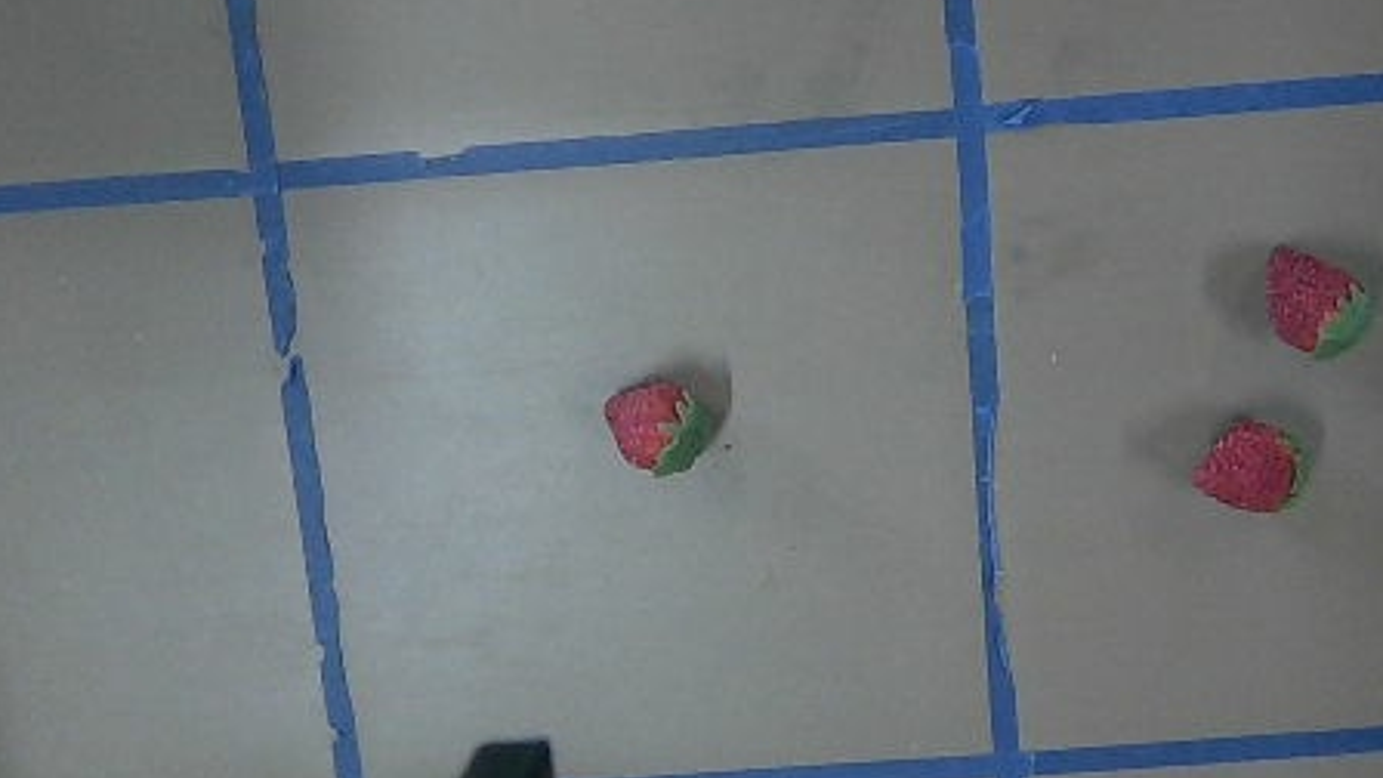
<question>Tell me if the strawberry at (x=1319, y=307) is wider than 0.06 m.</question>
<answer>No</answer>
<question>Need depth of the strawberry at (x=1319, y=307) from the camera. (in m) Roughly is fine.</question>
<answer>Approx. 0.47 m</answer>
